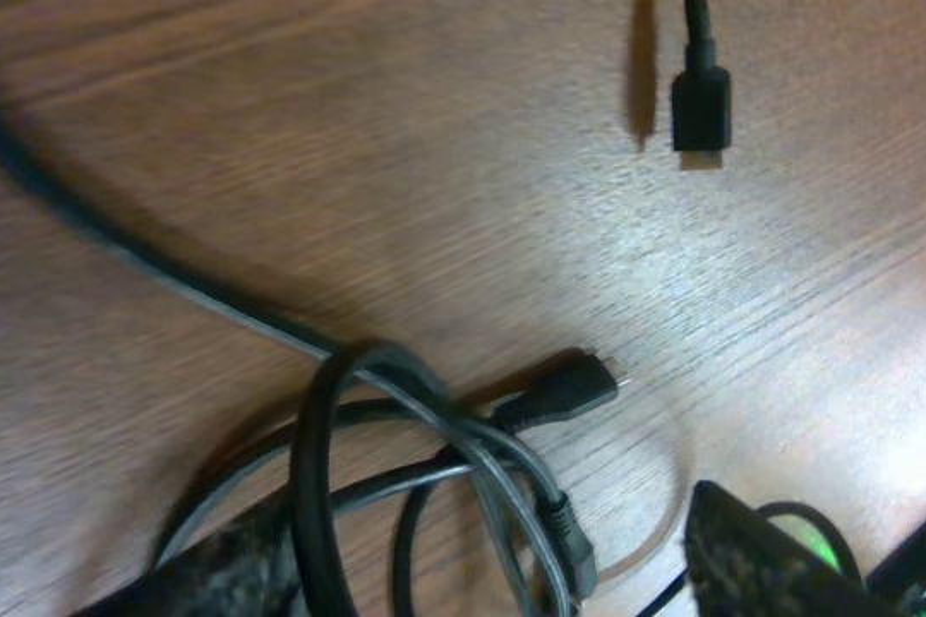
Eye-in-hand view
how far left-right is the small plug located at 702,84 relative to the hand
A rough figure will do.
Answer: Right: 0.05m
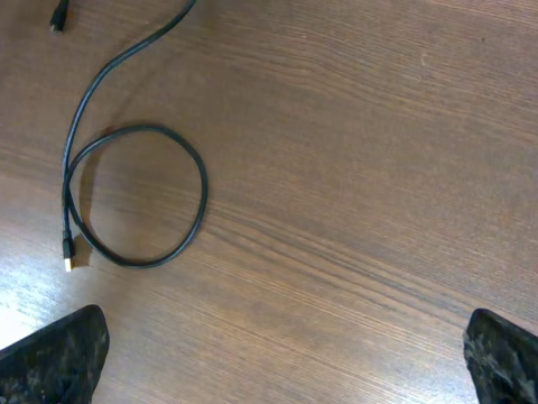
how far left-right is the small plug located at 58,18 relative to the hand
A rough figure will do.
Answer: Left: 0.24m
